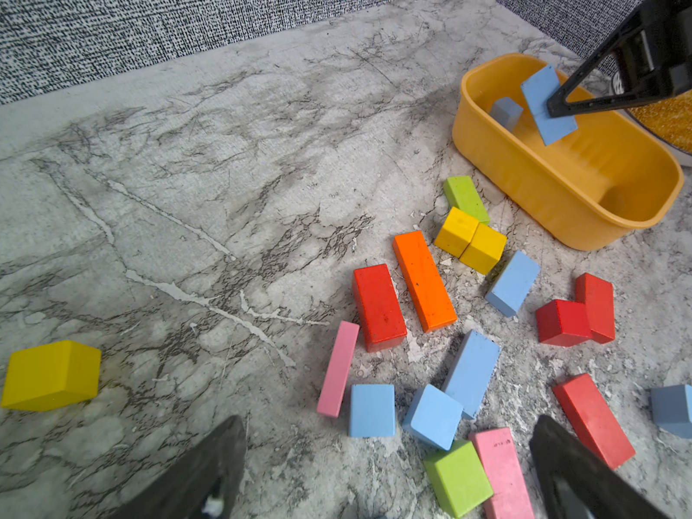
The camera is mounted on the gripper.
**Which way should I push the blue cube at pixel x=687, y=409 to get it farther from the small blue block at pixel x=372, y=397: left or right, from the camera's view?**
Right

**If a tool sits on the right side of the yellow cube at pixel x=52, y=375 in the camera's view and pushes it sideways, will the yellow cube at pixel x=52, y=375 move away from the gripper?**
Yes

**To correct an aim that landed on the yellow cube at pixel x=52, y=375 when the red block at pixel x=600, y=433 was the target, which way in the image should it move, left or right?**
Right

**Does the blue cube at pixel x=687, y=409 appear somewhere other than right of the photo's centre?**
No

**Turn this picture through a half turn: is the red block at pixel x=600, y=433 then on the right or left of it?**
Left

